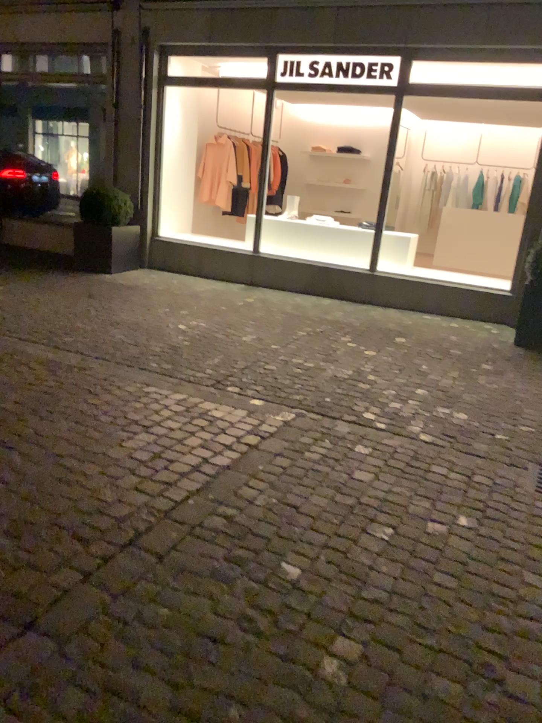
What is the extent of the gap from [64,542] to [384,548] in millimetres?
1216

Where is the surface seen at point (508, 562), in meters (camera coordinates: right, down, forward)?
(0.93, 0.81, 2.35)

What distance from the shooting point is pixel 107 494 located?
8.48 feet

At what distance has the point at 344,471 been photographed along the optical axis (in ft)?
9.84

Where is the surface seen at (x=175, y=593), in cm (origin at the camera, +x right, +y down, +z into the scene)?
(-32, 80, 202)

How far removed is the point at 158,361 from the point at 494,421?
236 cm

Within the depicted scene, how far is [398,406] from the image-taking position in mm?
3947

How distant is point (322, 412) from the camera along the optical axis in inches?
148

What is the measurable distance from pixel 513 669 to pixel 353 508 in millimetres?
963

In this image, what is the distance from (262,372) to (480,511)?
6.63ft

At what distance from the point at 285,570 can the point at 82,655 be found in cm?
75

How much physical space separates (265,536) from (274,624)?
49 centimetres

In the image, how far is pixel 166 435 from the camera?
3.21 meters

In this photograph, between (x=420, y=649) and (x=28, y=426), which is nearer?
(x=420, y=649)

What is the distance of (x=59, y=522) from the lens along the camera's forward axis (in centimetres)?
236

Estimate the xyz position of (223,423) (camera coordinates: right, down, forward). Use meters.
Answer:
(-0.27, 0.40, 3.43)

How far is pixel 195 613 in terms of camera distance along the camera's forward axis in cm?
193

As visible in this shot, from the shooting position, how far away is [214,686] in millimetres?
1671

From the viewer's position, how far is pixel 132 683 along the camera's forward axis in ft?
5.41
